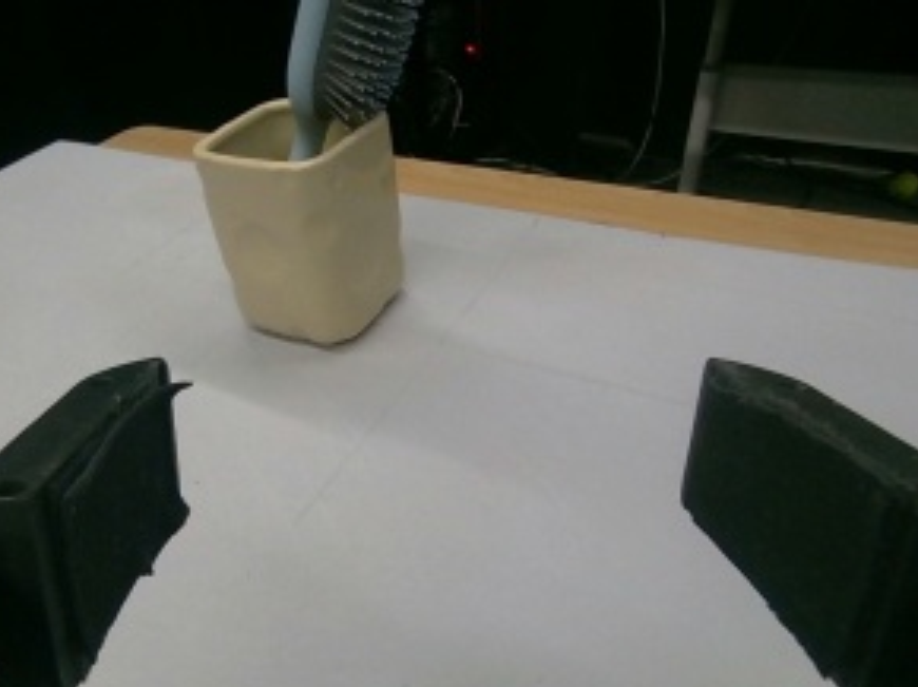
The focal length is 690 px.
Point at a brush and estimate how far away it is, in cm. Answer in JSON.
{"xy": [349, 33], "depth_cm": 29.9}
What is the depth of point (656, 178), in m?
1.83
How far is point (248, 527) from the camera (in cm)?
29.3
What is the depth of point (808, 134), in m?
1.46
